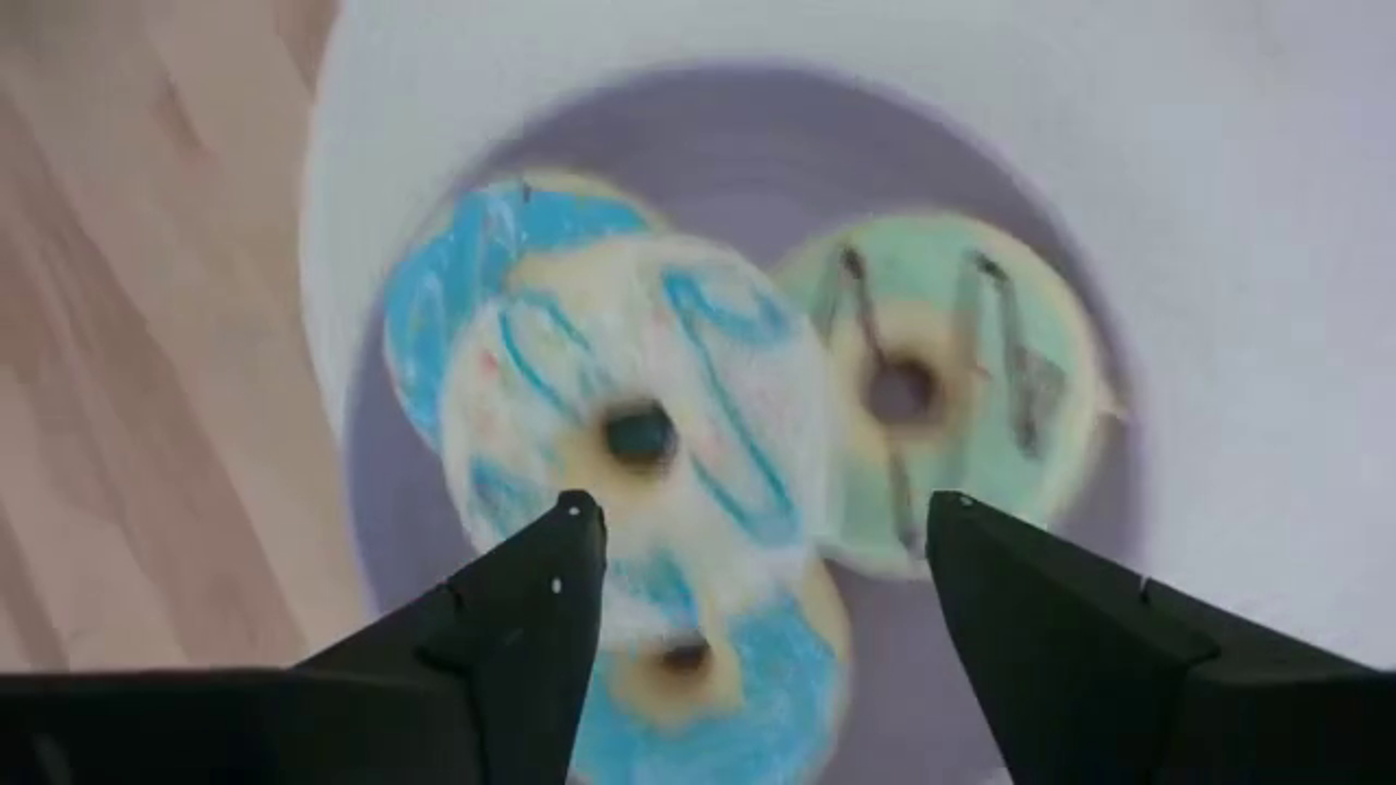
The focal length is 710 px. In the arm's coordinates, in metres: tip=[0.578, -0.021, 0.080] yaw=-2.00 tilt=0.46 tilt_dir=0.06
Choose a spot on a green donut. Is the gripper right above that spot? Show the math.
Green donut: pixel (939, 382)
Going straight down, the gripper lands at: (783, 506)
Gap right in the image ≈ 0.030 m
Gap up in the image ≈ 0.025 m
Image right, in the arm's axes = (cos(yaw), sin(yaw)) = (cos(-2.00), sin(-2.00)) = (-0.416, -0.909)
Image up, in the arm's axes = (-sin(yaw), cos(yaw)) = (0.909, -0.416)
Move = gap right · image right + gap up · image up = 0.030 · (-0.416, -0.909) + 0.025 · (0.909, -0.416) = (0.010, -0.038) m
Target = tip + move = (0.578, -0.021) + (0.010, -0.038) = (0.588, -0.059) m
Length of the move = √(0.010² + (-0.038)²) = 0.039 m
Lined up (within 0.02 m)? 0.039 ≥ 0.02, so no
